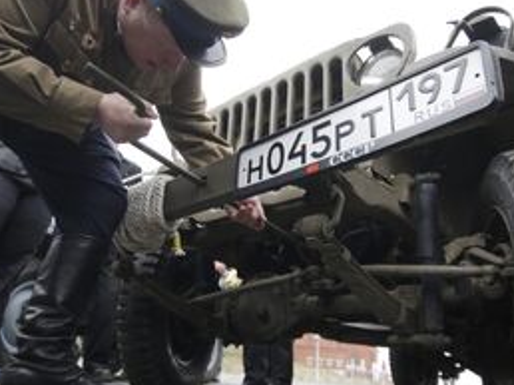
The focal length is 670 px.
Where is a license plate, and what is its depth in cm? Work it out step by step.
Pixel: (369, 122)
Opposite edges: (238, 178), (485, 76)
Size in pixels = √((485 - 238)² + (178 - 76)²) = 267 px
True size ≈ 49.6 cm
Depth = focal length · true size / size in pixels = 670 · 49.6 / 267 = 124.5 cm
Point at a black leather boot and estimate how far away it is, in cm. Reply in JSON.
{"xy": [58, 330], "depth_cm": 151.5}
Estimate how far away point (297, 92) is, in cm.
168.7
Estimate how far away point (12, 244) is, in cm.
236.3
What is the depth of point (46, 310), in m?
1.529
